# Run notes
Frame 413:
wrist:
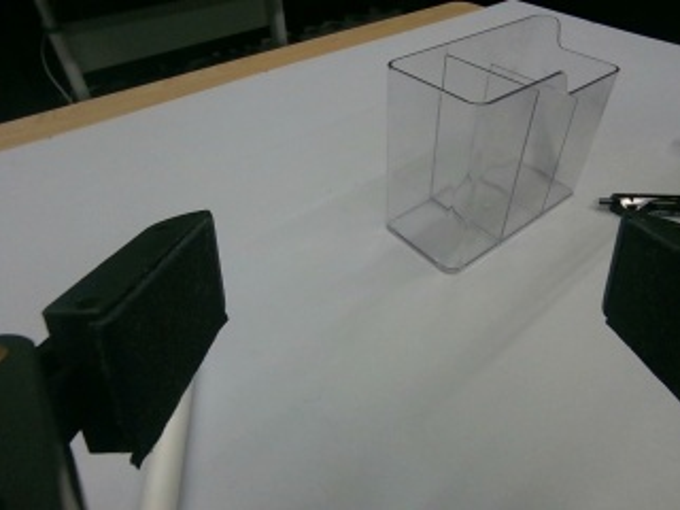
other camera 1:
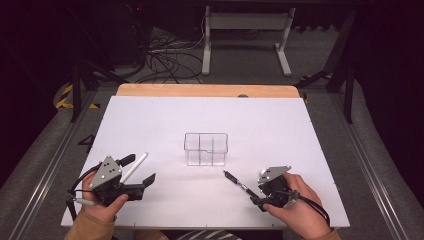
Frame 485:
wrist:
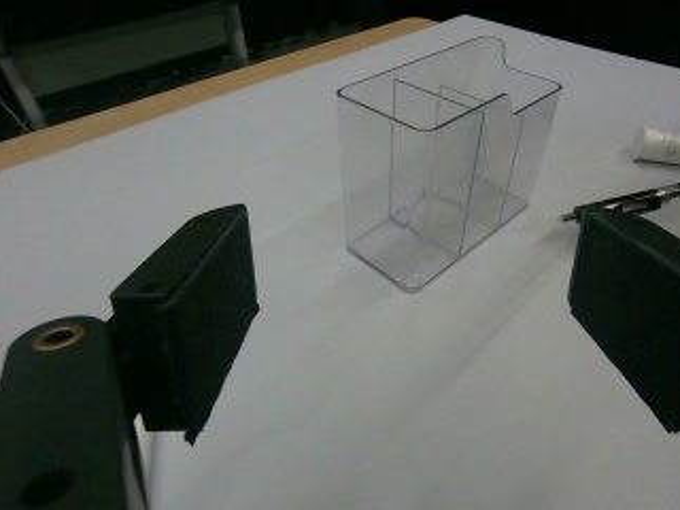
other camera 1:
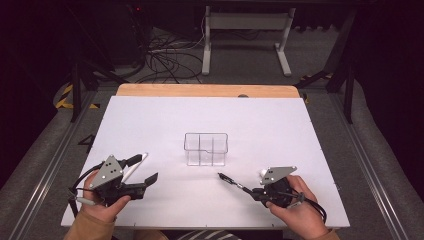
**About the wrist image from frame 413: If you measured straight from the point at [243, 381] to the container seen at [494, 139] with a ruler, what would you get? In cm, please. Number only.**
16.0

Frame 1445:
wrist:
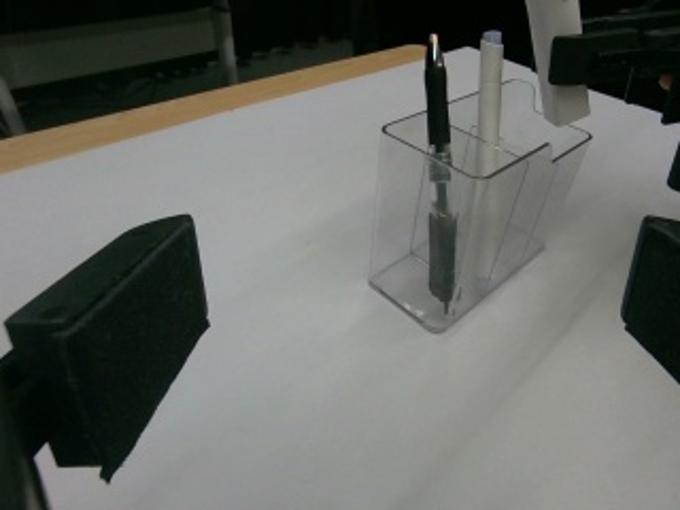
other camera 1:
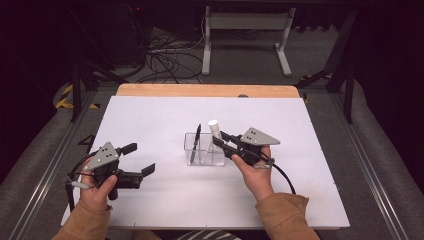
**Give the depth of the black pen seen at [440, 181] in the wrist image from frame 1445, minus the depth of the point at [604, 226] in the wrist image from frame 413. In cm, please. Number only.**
-7.5

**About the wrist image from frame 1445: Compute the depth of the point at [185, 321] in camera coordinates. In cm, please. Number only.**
9.1

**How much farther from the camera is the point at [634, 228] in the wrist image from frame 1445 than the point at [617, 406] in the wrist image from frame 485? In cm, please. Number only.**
13.6

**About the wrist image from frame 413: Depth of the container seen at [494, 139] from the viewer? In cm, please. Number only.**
20.5

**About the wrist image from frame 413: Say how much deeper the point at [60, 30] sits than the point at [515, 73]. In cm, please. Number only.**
123.6

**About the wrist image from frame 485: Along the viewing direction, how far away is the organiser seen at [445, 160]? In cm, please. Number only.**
21.3

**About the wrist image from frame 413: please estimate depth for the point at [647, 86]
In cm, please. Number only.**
41.8

